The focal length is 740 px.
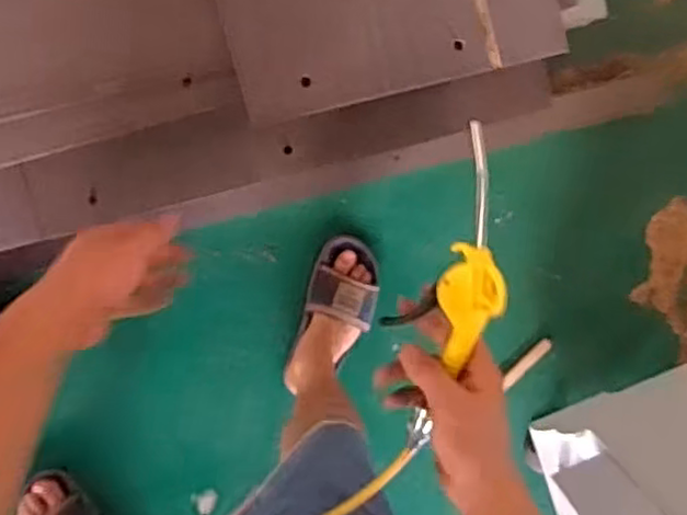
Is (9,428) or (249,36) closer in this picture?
(9,428)

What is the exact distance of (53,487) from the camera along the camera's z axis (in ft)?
4.508

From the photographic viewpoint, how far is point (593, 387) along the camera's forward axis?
56.92 inches

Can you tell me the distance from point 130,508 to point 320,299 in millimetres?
480

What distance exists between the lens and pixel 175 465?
1.402m

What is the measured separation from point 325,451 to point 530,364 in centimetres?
63.5

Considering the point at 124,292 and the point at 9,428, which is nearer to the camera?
the point at 9,428

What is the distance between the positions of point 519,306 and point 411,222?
0.893 feet

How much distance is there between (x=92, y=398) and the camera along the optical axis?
4.479 feet

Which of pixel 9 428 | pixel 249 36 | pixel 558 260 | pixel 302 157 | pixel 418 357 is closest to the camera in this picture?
pixel 9 428

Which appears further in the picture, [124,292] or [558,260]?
[558,260]

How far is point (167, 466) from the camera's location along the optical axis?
1.399m

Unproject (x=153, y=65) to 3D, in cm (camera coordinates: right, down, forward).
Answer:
(-19.4, -20.7, 81.5)

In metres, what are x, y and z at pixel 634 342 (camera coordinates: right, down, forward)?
(0.596, 0.173, 1.439)

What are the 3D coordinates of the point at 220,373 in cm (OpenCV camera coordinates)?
(-20.5, 20.1, 140.0)

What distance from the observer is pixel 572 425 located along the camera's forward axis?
1249 mm

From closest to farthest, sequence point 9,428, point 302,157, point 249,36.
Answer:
point 9,428 → point 249,36 → point 302,157

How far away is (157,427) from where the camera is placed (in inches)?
54.81

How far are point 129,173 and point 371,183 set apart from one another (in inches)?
17.94

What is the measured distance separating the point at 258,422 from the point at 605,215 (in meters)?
0.759

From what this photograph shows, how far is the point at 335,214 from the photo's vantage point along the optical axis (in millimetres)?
1329

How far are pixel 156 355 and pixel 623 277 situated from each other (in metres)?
0.883

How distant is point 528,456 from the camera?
137.2 centimetres
